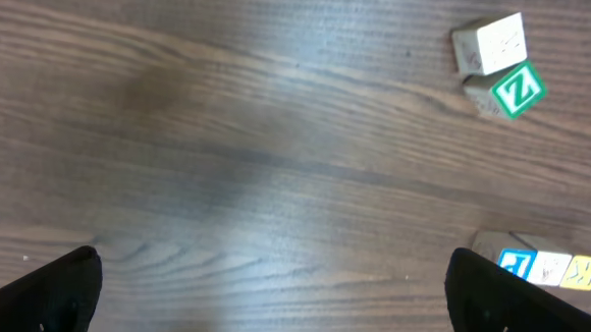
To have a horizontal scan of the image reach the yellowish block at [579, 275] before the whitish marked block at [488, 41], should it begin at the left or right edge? right
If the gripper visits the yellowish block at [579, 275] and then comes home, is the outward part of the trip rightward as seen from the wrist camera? yes
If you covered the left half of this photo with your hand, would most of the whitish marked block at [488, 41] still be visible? yes
